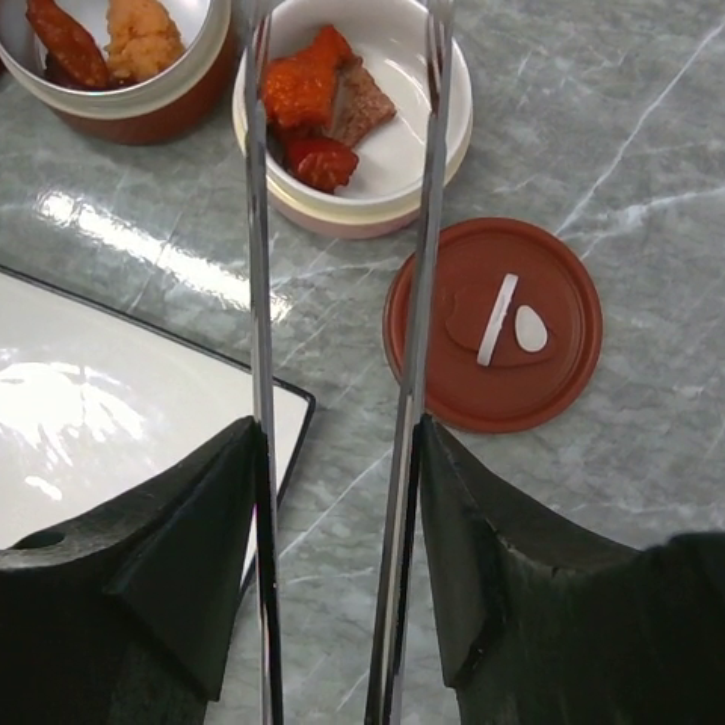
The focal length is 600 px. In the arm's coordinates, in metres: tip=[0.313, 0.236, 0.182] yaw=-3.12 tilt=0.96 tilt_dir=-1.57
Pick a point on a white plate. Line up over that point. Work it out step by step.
White plate: at (21, 404)
Where the gripper would land: (341, 421)
Error right in the image ≈ -0.164 m
Error up in the image ≈ 0.009 m
Image right, in the arm's axes = (cos(yaw), sin(yaw)) = (cos(-3.12), sin(-3.12)) = (-1.000, -0.022)
Image up, in the arm's axes = (-sin(yaw), cos(yaw)) = (0.022, -1.000)
Move = error right × image right + error up × image up = -0.164 × (-1.000, -0.022) + 0.009 × (0.022, -1.000) = (0.164, -0.005) m
Goal = tip + move = (0.313, 0.236) + (0.164, -0.005) = (0.477, 0.231) m
Length of the move = √(0.164² + (-0.005)²) = 0.164 m
Lined up to begin with (within 0.02 m)? 0.164 ≥ 0.02, so no
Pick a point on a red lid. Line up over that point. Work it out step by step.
Red lid: at (524, 388)
Where the gripper would land: (341, 421)
Error right in the image ≈ 0.096 m
Error up in the image ≈ 0.017 m
Image right, in the arm's axes = (cos(yaw), sin(yaw)) = (cos(-3.12), sin(-3.12)) = (-1.000, -0.022)
Image up, in the arm's axes = (-sin(yaw), cos(yaw)) = (0.022, -1.000)
Move = error right × image right + error up × image up = 0.096 × (-1.000, -0.022) + 0.017 × (0.022, -1.000) = (-0.096, -0.019) m
Goal = tip + move = (0.313, 0.236) + (-0.096, -0.019) = (0.217, 0.217) m
Length of the move = √((-0.096)² + (-0.019)²) = 0.098 m
Lined up to begin with (within 0.02 m)? 0.098 ≥ 0.02, so no
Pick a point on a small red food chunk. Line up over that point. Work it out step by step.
Small red food chunk: at (323, 165)
Where the gripper would land: (341, 421)
Error right in the image ≈ -0.008 m
Error up in the image ≈ 0.120 m
Image right, in the arm's axes = (cos(yaw), sin(yaw)) = (cos(-3.12), sin(-3.12)) = (-1.000, -0.022)
Image up, in the arm's axes = (-sin(yaw), cos(yaw)) = (0.022, -1.000)
Move = error right × image right + error up × image up = -0.008 × (-1.000, -0.022) + 0.120 × (0.022, -1.000) = (0.011, -0.120) m
Goal = tip + move = (0.313, 0.236) + (0.011, -0.120) = (0.324, 0.116) m
Length of the move = √(0.011² + (-0.120)²) = 0.121 m
Lined up to begin with (within 0.02 m)? 0.121 ≥ 0.02, so no
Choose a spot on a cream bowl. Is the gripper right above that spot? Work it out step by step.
Cream bowl: at (384, 30)
Where the gripper would land: (341, 421)
Error right in the image ≈ 0.021 m
Error up in the image ≈ 0.196 m
Image right, in the arm's axes = (cos(yaw), sin(yaw)) = (cos(-3.12), sin(-3.12)) = (-1.000, -0.022)
Image up, in the arm's axes = (-sin(yaw), cos(yaw)) = (0.022, -1.000)
Move = error right × image right + error up × image up = 0.021 × (-1.000, -0.022) + 0.196 × (0.022, -1.000) = (-0.017, -0.196) m
Goal = tip + move = (0.313, 0.236) + (-0.017, -0.196) = (0.296, 0.040) m
Length of the move = √((-0.017)² + (-0.196)²) = 0.197 m
Lined up (within 0.02 m)? 0.197 ≥ 0.02, so no
